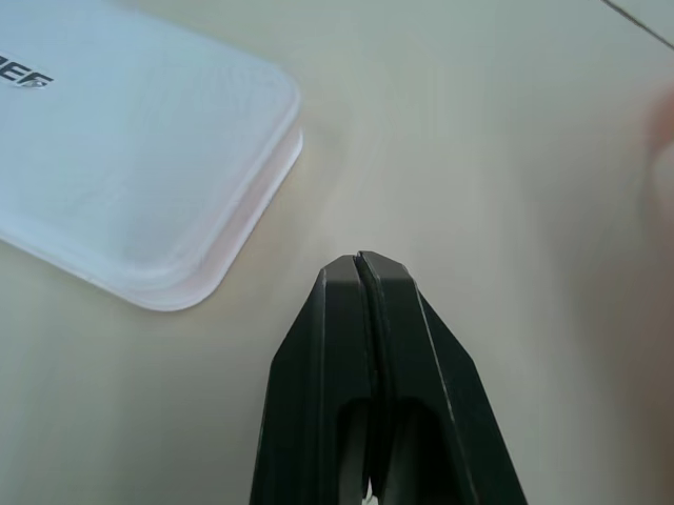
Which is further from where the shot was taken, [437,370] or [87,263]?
[87,263]

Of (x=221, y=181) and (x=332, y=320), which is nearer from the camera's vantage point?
(x=332, y=320)

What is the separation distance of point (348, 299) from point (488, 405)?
26 millimetres

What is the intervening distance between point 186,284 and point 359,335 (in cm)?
6.6

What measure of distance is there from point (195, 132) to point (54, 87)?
0.048 metres

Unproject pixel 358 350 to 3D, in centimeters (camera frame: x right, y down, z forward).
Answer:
(0.4, 1.4, 6.0)

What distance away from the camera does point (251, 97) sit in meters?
0.128

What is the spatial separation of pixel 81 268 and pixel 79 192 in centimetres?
2.0

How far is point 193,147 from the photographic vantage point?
0.117 metres

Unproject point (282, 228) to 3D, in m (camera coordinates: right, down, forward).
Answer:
(-0.016, -0.008, 0.138)

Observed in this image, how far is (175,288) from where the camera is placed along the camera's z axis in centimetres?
11.1

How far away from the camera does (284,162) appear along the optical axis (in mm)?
138

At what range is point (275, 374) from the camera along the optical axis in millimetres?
62

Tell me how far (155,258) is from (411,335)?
7.1 cm

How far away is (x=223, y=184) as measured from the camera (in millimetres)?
113

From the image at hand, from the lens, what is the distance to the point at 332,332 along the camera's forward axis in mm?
62

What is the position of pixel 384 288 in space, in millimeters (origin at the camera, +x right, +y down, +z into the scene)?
(9, 6, 70)

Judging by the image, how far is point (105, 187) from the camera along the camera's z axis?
4.31 inches

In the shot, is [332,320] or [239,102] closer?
[332,320]

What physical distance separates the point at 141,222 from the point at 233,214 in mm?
23

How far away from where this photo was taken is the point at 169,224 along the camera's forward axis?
107mm
